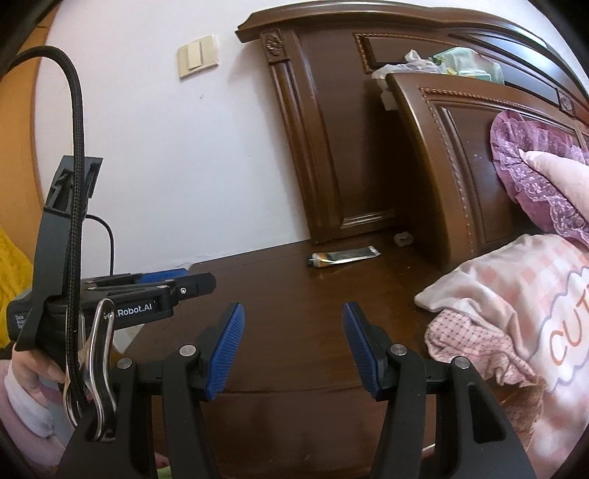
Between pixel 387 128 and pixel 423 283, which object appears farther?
pixel 387 128

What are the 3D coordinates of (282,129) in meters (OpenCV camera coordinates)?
(-0.020, -0.226, 0.395)

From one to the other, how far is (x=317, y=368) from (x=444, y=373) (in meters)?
0.137

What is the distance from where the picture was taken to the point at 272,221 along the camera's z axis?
46.8cm

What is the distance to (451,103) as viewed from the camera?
0.237 meters

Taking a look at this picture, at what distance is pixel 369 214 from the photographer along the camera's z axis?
42.2 centimetres

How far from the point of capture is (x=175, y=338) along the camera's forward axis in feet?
0.836

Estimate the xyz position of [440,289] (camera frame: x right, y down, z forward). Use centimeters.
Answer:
(15.3, 4.3, 20.0)

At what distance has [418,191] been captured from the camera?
0.293 metres

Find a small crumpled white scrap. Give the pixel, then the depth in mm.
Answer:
(404, 238), 347 mm

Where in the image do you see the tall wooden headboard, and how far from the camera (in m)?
(460, 166), 0.239 m

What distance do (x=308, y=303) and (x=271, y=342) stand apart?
7.4 centimetres

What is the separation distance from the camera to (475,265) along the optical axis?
0.202 meters

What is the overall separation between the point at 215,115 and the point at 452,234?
0.460 m

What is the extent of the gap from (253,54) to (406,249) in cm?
46.7

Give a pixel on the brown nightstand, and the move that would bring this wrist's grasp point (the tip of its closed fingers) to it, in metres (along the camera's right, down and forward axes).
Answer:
(280,295), offset (-0.018, 0.027, 0.175)

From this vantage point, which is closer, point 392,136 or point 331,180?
point 392,136

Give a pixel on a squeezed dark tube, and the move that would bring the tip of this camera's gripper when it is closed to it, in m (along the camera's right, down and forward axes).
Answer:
[342, 256], offset (0.078, -0.023, 0.230)

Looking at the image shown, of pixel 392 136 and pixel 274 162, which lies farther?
pixel 274 162

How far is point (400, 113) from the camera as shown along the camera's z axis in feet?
0.881

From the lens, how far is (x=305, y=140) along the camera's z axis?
0.368m
